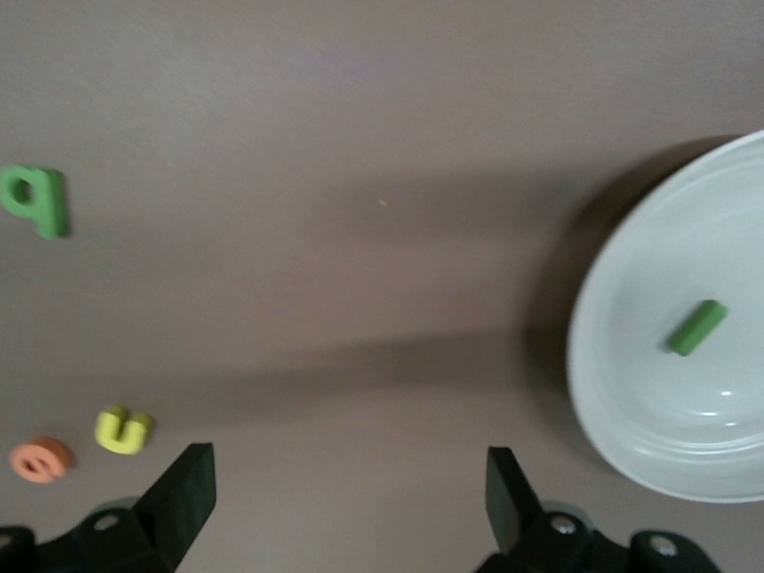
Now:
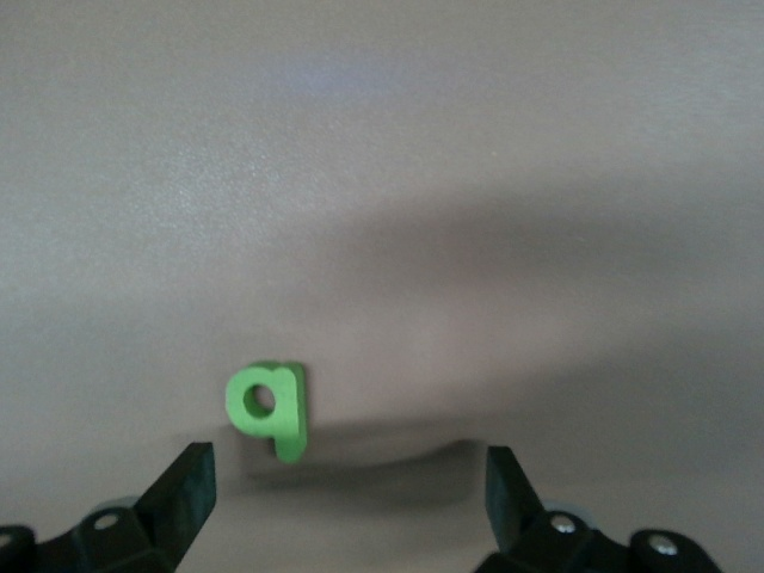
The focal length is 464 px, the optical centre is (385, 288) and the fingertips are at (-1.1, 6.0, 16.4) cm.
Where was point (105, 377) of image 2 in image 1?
out of view
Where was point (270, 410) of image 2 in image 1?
[31, 198]
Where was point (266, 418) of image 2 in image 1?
[27, 204]
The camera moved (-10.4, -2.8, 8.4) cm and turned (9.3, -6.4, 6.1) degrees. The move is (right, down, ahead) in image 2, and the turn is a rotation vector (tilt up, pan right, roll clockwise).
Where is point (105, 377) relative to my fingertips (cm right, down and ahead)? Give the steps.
In image 1: out of view, so can't triangulate
Depth: about 15.9 cm
Right of the camera = (x - centre x) * depth / focal length = (105 - 385) * 15.9 / 464 = -9.6 cm
Down from the camera = (y - centre y) * depth / focal length = (377 - 288) * 15.9 / 464 = 3.0 cm
Offset = (right, down, depth) - fingertips = (-9.6, 3.0, 15.9) - (-1.1, 6.0, 16.4) = (-8.5, -3.0, -0.5) cm
Would the fingertips close on that exact spot? no
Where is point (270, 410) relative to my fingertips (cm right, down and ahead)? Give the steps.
In image 1: (31, 198)
Lens distortion: small
Without the rotation = (31, 198) rotated by (-9.3, 6.4, -6.1) degrees = (107, 310)
Disparity in x = 107 - 270 = -163 px
Pixels from centre = 107 - 385 = -278 px
Depth = (focal length * move right - pixels from centre * move ahead) / disparity = (464 * (-10.4) - (-278) * 8.4) / (-163) = (-4825.6 - (-2335.2)) / (-163) = -2490.4 / (-163) = 15.3 cm
Right of the camera = (x - centre x) * depth / focal length = (270 - 385) * 15.3 / 464 = -3.8 cm
Down from the camera = (y - centre y) * depth / focal length = (410 - 288) * 15.3 / 464 = 4.0 cm
Offset = (right, down, depth) - fingertips = (-3.8, 4.0, 15.3) - (-1.1, 6.0, 16.4) = (-2.7, -2.0, -1.1) cm
Would the fingertips close on that exact spot? no
